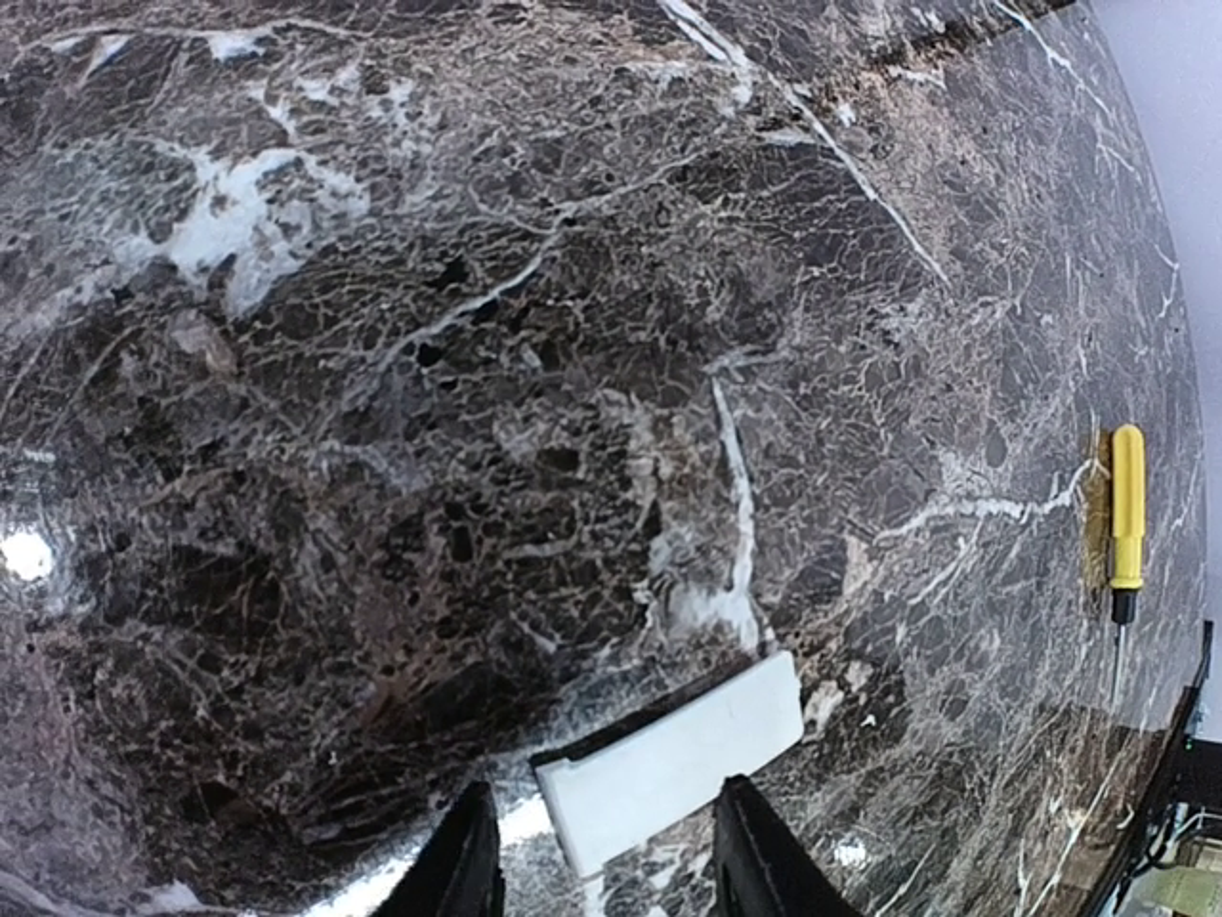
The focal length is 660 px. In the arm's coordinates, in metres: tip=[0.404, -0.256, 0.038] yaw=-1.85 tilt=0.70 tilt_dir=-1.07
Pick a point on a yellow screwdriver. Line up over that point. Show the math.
Yellow screwdriver: pixel (1127, 440)
Spot straight below the gripper: (552, 766)
Offset right in the image ≈ 0.308 m
Offset up in the image ≈ 0.069 m
Image right, in the arm's axes = (cos(yaw), sin(yaw)) = (cos(-1.85), sin(-1.85)) = (-0.276, -0.961)
Image up, in the arm's axes = (-sin(yaw), cos(yaw)) = (0.961, -0.276)
Move = offset right × image right + offset up × image up = 0.308 × (-0.276, -0.961) + 0.069 × (0.961, -0.276) = (-0.019, -0.315) m
New position = tip + move = (0.404, -0.256) + (-0.019, -0.315) = (0.385, -0.571) m
Distance to move = √((-0.019)² + (-0.315)²) = 0.316 m
Lined up to begin with (within 0.02 m)? 0.316 ≥ 0.02, so no
